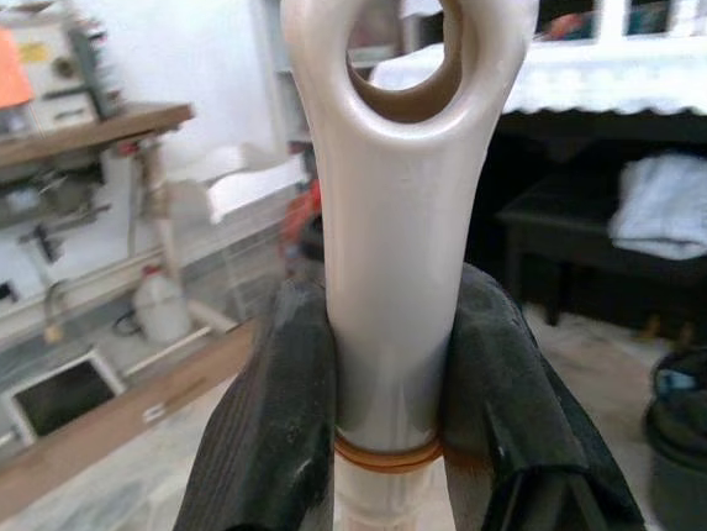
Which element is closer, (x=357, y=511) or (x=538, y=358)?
(x=538, y=358)

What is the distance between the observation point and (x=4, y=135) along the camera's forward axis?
1.13 meters

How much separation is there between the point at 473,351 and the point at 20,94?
1.32 meters

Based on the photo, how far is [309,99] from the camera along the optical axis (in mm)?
63

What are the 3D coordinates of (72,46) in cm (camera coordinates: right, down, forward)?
(-62.6, -48.7, 112.5)

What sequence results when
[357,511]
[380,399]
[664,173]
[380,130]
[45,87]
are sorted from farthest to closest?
1. [45,87]
2. [664,173]
3. [357,511]
4. [380,399]
5. [380,130]

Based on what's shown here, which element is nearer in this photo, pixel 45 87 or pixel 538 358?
pixel 538 358

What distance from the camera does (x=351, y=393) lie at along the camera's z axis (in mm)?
83

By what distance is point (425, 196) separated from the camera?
0.212 feet

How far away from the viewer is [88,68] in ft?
3.78

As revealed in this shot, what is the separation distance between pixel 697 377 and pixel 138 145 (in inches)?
47.78

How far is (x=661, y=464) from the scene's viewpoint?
839 millimetres

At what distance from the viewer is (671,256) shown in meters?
0.83

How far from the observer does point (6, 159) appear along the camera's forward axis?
989mm

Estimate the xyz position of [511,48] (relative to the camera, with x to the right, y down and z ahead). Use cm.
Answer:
(1.9, -2.5, 6.0)

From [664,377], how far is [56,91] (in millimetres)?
1360

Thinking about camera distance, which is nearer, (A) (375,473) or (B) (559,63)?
(A) (375,473)

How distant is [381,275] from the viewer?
0.07 meters

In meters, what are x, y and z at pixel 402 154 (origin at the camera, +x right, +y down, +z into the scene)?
(0.006, -0.013, 0.061)

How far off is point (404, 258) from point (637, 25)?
3.712 ft

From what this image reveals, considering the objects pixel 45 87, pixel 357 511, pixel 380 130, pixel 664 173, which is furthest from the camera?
pixel 45 87

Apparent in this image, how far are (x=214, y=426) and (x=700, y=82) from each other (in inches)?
38.00

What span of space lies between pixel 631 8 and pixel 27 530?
1.55m
